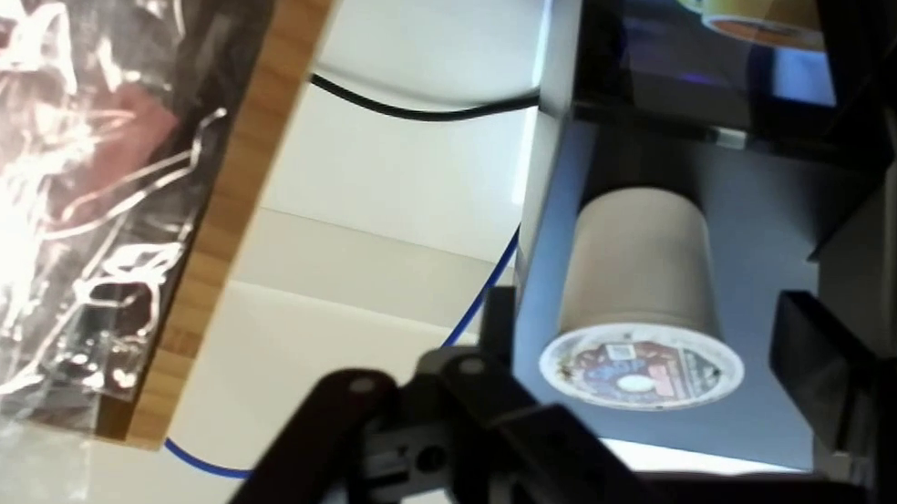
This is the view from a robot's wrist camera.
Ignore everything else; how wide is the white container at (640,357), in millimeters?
40
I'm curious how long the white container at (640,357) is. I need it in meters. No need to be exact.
0.06
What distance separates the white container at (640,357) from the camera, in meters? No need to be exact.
0.16
